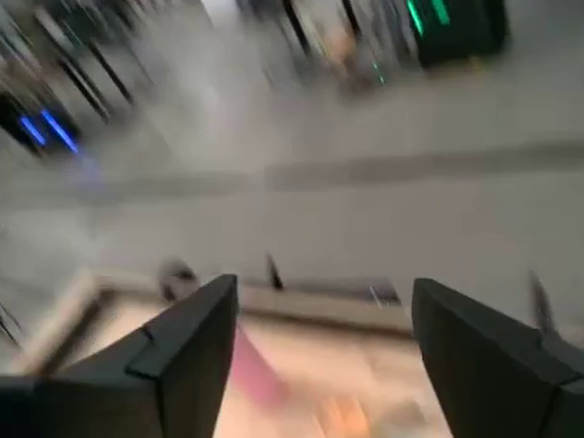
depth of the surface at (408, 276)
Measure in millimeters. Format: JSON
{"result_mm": 1699}
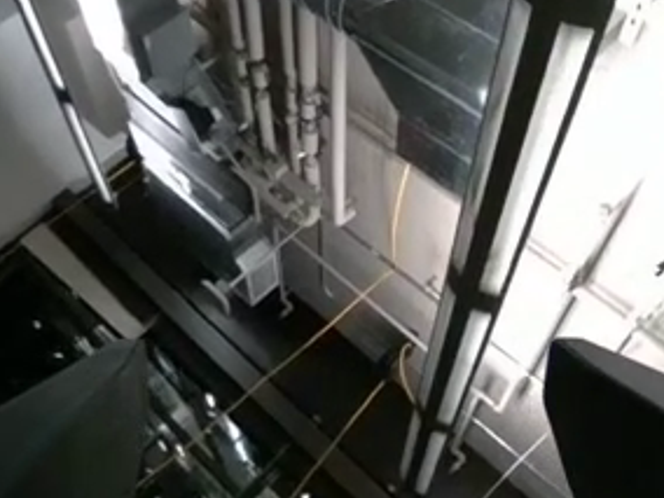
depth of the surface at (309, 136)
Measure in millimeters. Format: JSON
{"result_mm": 3779}
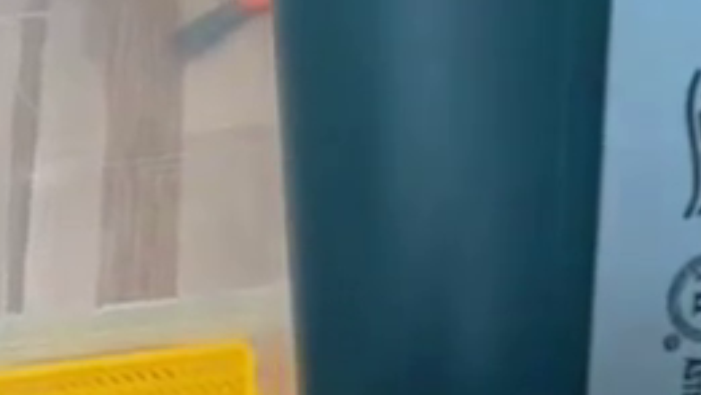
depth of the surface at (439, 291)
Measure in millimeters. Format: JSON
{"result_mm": 59}
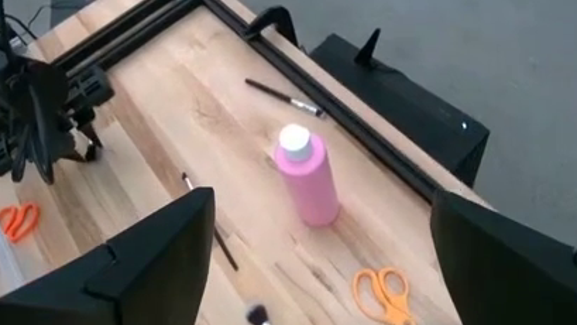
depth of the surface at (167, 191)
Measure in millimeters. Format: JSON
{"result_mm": 603}
